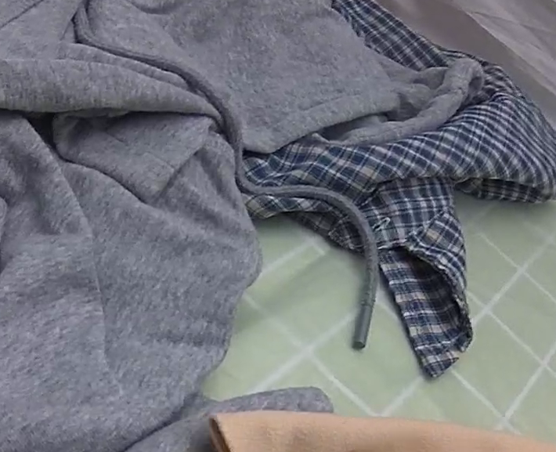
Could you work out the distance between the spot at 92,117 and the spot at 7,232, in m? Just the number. 0.059
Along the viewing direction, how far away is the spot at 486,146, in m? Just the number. 0.289
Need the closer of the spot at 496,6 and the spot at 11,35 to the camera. spot at 11,35
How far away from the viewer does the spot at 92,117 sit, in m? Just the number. 0.222
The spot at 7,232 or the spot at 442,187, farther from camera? spot at 442,187
